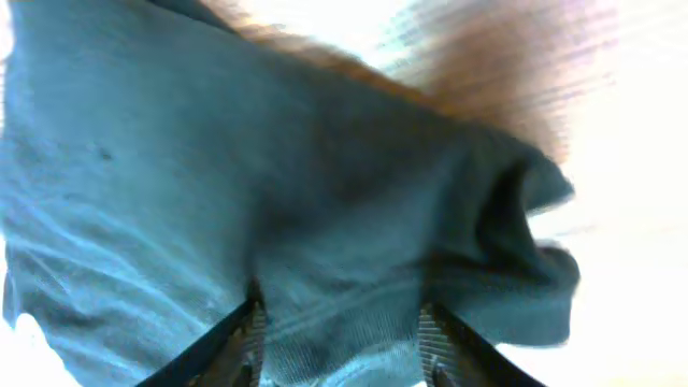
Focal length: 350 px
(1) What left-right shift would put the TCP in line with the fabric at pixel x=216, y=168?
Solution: left: 1.6 inches
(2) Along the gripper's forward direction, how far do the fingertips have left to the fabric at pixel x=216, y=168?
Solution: 1.4 inches
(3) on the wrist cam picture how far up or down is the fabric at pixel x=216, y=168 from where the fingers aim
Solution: up: 1.2 inches
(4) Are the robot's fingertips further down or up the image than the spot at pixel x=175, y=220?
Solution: down
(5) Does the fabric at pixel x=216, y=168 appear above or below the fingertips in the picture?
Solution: above
